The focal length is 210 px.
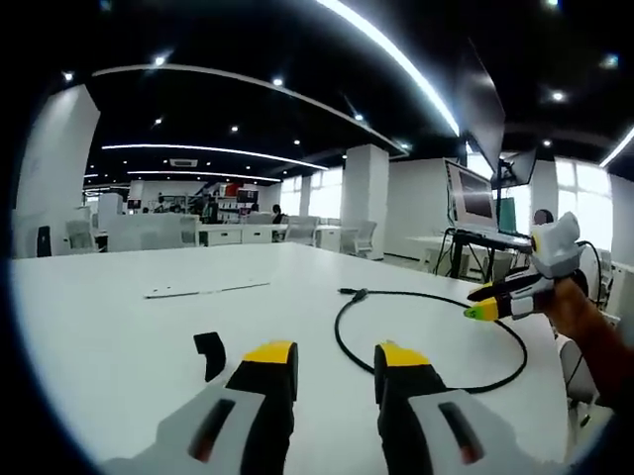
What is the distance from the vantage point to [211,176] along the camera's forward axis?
5.889 metres

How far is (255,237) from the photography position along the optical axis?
2.453 meters

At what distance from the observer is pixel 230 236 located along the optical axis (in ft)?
7.357

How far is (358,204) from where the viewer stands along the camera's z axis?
15.025ft

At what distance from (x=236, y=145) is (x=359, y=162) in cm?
326.5

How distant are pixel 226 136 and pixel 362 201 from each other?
363.9cm

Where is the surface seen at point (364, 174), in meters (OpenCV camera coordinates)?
(0.710, -1.528, 4.406)

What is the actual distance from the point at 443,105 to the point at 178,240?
127.77 inches

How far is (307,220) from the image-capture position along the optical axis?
2.792m

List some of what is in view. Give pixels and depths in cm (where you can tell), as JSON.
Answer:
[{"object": "white desk", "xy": [109, 327]}, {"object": "thin white strip", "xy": [208, 291], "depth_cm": 38.0}, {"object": "short black Velcro strap", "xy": [208, 354]}, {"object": "monitor", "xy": [474, 196], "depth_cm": 65.4}, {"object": "black charging cable", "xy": [337, 333]}]

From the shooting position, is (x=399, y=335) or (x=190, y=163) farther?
(x=190, y=163)

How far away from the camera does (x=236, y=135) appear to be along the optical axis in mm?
4113

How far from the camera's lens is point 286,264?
693 mm

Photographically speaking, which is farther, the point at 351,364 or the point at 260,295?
the point at 260,295

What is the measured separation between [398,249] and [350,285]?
16.894 feet

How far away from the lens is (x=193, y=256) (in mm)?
680

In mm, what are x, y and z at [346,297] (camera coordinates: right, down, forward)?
(30, 112, 429)

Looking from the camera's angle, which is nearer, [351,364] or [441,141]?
[351,364]
